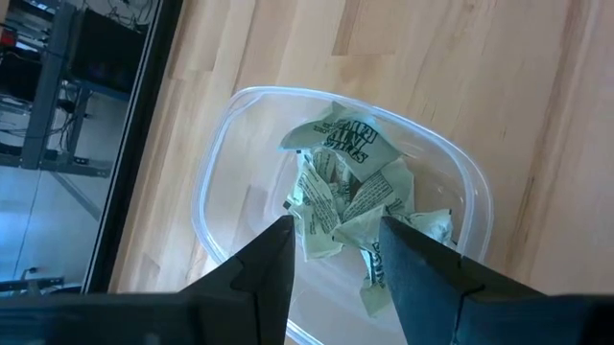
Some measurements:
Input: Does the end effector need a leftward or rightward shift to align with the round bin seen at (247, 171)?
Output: Easy: left.
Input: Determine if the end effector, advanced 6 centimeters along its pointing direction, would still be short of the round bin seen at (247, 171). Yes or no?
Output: Yes.
